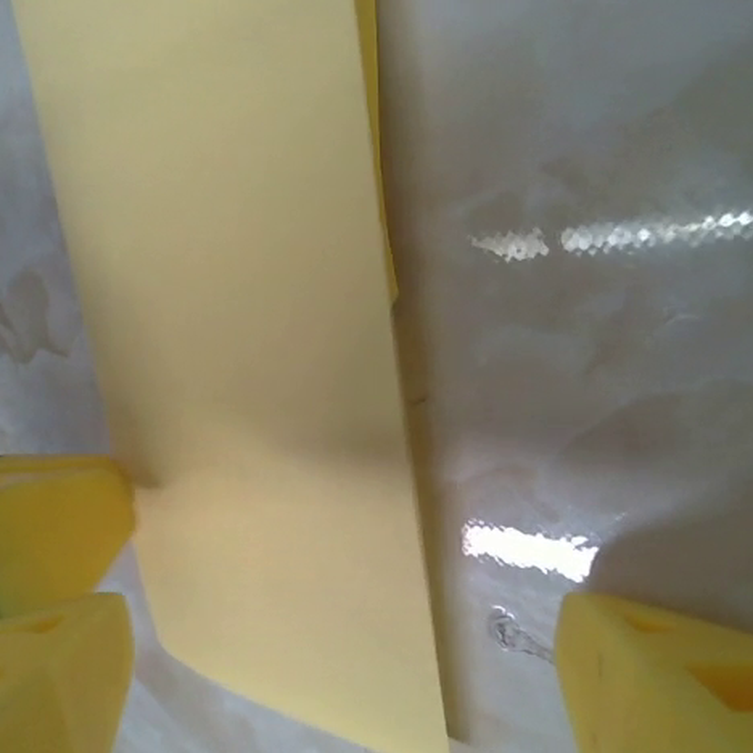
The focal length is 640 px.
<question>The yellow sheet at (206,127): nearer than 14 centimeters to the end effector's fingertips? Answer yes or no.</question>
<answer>yes</answer>
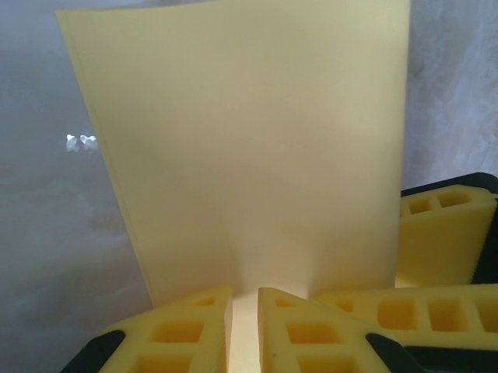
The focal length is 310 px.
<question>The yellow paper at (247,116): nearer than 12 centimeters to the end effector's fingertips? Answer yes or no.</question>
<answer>yes</answer>
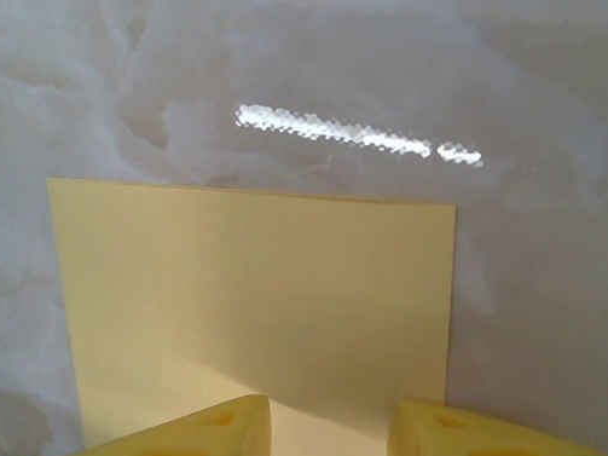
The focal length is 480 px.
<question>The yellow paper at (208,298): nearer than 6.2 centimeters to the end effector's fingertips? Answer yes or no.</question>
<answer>yes</answer>
